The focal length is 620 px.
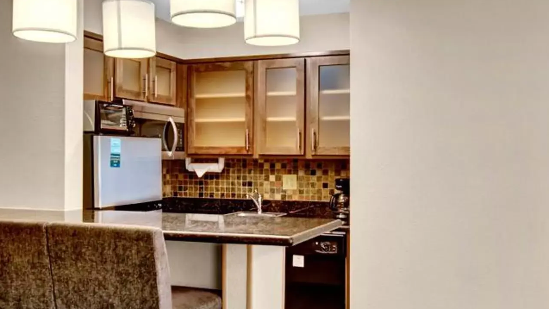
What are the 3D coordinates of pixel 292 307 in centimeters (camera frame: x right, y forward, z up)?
(13, 400, -101)

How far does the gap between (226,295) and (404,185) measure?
5.52 ft

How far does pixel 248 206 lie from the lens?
15.7ft

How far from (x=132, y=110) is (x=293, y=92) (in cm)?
120

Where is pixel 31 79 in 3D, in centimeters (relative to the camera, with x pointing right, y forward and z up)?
(-126, 332, 38)

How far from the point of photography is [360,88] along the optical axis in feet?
12.4

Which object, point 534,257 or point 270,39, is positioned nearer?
point 270,39

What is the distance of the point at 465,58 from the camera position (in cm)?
351

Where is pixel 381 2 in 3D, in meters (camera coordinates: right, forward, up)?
(0.65, 3.74, 0.91)

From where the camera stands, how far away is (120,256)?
6.44ft

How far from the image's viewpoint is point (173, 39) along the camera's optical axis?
4661 millimetres

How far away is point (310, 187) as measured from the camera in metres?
4.68

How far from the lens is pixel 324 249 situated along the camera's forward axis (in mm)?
3815

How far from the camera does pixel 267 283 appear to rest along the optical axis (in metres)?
2.37

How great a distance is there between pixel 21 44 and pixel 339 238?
2.08 meters

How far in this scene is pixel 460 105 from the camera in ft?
11.5

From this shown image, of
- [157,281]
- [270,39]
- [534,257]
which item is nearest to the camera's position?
[157,281]

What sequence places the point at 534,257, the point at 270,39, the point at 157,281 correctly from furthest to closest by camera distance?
1. the point at 534,257
2. the point at 270,39
3. the point at 157,281

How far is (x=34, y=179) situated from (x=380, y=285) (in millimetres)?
2034

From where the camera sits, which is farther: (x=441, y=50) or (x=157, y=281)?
(x=441, y=50)

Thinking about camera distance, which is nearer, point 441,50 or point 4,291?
point 4,291

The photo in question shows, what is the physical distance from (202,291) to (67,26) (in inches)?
43.9

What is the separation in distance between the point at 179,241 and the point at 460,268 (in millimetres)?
1808
